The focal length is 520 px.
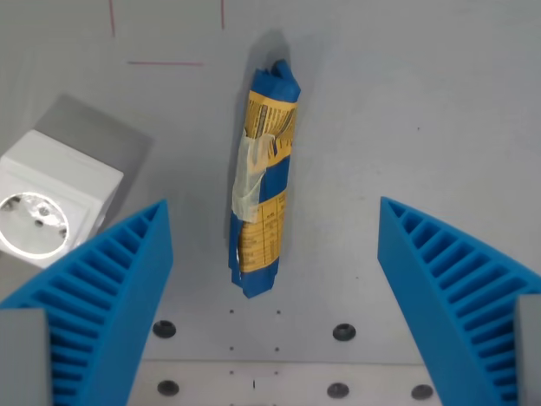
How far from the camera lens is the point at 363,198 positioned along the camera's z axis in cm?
36.2

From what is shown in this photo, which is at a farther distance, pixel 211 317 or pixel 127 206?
pixel 211 317

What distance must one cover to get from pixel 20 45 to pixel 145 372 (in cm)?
26.1

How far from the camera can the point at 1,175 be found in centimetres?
30.6

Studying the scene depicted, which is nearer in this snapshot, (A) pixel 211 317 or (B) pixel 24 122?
(B) pixel 24 122

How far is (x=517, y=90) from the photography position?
33.1 cm

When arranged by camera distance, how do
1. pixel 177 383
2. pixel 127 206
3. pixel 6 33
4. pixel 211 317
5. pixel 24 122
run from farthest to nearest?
pixel 177 383 → pixel 211 317 → pixel 127 206 → pixel 24 122 → pixel 6 33

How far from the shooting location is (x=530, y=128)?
0.341 m

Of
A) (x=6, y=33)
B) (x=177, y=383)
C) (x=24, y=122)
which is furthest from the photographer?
(x=177, y=383)

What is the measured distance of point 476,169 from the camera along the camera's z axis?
0.354m

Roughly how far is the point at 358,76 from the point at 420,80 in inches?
1.53

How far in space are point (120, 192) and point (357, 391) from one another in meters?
0.255

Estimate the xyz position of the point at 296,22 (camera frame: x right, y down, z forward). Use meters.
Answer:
(0.016, -0.106, 0.312)

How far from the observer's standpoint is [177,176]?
35.4 cm

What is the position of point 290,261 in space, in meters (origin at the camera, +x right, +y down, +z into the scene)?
(0.014, 0.043, 0.385)

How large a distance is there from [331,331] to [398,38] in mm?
224

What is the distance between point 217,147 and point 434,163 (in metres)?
0.146

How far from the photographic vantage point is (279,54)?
1.051 feet

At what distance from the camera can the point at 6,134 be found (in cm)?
34.0

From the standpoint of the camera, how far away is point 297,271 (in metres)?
0.388

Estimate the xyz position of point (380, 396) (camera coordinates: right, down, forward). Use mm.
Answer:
(93, 164, 443)

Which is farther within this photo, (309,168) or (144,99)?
(309,168)

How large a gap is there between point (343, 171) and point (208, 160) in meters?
0.091
